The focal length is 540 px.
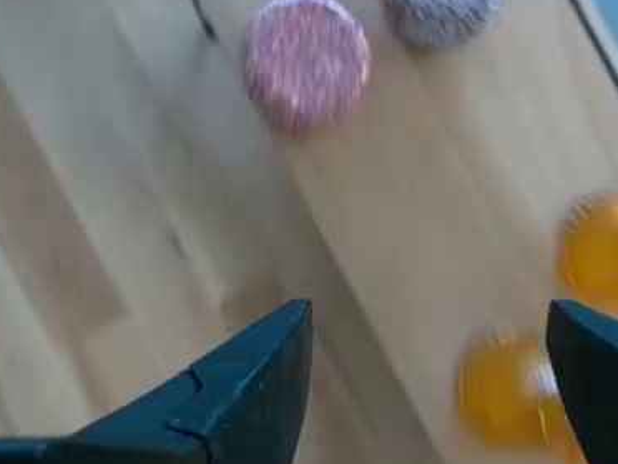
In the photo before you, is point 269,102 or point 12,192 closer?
point 269,102

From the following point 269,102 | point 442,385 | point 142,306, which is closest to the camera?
point 269,102

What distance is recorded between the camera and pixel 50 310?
32.5 cm

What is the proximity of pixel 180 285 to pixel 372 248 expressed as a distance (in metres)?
0.118

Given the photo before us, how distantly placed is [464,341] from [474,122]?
12.0 centimetres

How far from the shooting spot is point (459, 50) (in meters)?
0.290

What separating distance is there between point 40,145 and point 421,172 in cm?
21.9

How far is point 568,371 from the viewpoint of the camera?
0.293ft

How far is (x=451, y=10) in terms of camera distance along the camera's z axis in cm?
25.0

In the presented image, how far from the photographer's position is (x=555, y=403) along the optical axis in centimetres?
23.1

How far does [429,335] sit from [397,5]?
16.8 cm

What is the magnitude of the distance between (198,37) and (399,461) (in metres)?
0.283

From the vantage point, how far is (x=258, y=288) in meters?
0.326

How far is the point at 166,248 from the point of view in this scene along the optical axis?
328mm

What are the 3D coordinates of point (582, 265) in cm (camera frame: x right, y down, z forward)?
(14.7, 1.8, 27.1)

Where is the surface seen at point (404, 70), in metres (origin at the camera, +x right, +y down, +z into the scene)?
(0.053, -0.088, 0.290)

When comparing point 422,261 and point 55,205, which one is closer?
point 422,261

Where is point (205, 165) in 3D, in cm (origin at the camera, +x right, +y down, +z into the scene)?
(-6.0, -4.0, 33.2)

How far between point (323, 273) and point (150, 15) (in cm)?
18.7

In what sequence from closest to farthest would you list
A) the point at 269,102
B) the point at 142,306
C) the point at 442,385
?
the point at 269,102, the point at 442,385, the point at 142,306

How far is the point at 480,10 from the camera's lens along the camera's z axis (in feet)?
0.823

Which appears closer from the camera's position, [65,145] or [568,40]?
[568,40]

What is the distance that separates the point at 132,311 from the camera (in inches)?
12.82
